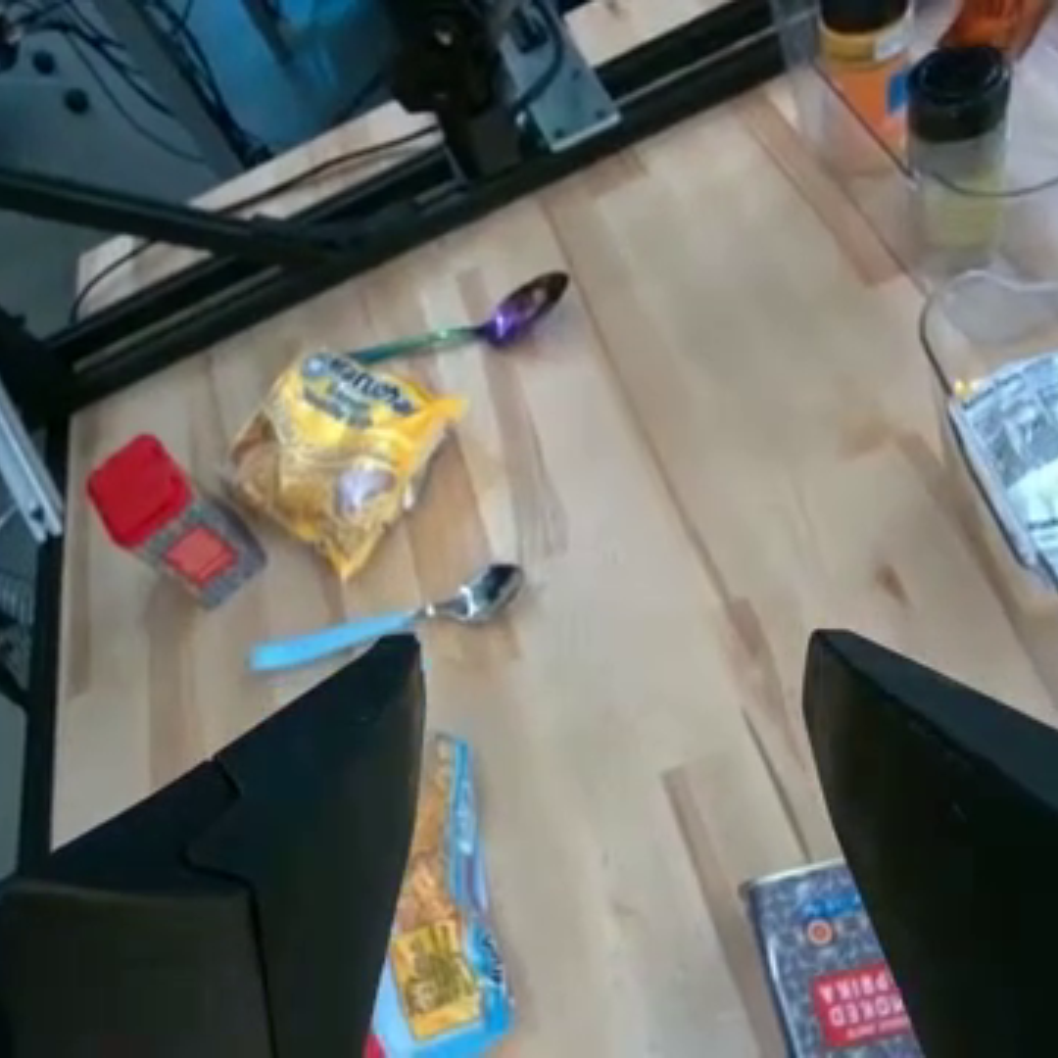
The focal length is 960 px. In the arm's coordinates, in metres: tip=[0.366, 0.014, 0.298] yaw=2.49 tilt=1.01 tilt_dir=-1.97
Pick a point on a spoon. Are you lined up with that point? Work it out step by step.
Spoon: at (486, 592)
Spot straight below the gripper: (874, 1001)
Gap right in the picture ≈ -0.155 m
Gap up in the picture ≈ 0.198 m
Picture right, in the arm's axes = (cos(yaw), sin(yaw)) = (cos(2.49), sin(2.49)) = (-0.795, 0.606)
Picture up, in the arm's axes = (-sin(yaw), cos(yaw)) = (-0.606, -0.795)
Move = gap right · picture right + gap up · picture up = -0.155 · (-0.795, 0.606) + 0.198 · (-0.606, -0.795) = (0.003, -0.251) m
New position = tip + move = (0.366, 0.014) + (0.003, -0.251) = (0.369, -0.237) m
Length of the move = √(0.003² + (-0.251)²) = 0.251 m
Lined up (within 0.02 m)? 0.251 ≥ 0.02, so no
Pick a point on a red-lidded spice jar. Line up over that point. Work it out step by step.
Red-lidded spice jar: at (174, 527)
Spot straight below the gripper: (874, 1001)
Gap right in the picture ≈ -0.305 m
Gap up in the picture ≈ 0.233 m
Picture right, in the arm's axes = (cos(yaw), sin(yaw)) = (cos(2.49), sin(2.49)) = (-0.795, 0.606)
Picture up, in the arm's axes = (-sin(yaw), cos(yaw)) = (-0.606, -0.795)
Move = gap right · picture right + gap up · picture up = -0.305 · (-0.795, 0.606) + 0.233 · (-0.606, -0.795) = (0.101, -0.370) m
New position = tip + move = (0.366, 0.014) + (0.101, -0.370) = (0.467, -0.356) m
Length of the move = √(0.101² + (-0.370)²) = 0.384 m
Lined up before moving (within 0.02 m)? 0.384 ≥ 0.02, so no
